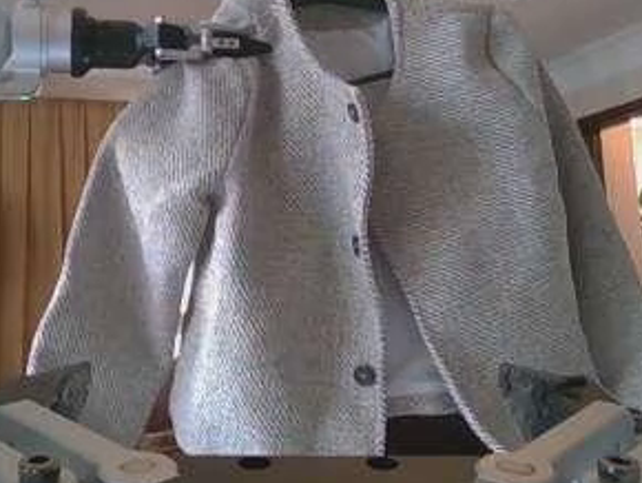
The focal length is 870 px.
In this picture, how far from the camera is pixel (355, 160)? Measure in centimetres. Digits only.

77.1

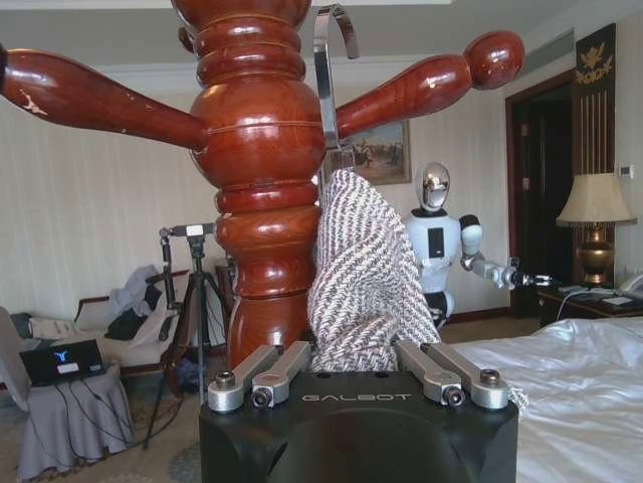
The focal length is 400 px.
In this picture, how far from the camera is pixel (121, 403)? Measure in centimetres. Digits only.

228.8

